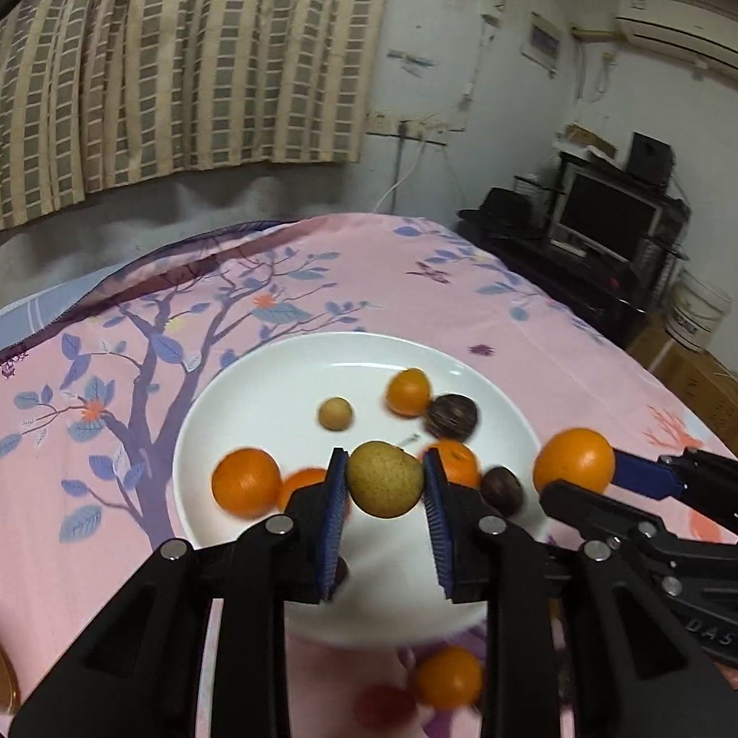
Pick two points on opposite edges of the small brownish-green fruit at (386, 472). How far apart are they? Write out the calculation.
Physical size: about 2.5 cm
Opposite edges: (370, 515), (396, 447)
Size in the image = sqrt((396 - 370)^2 + (515 - 447)^2) = 73 px
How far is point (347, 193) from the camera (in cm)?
102.4
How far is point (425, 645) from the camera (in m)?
0.153
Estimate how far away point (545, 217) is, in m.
1.374
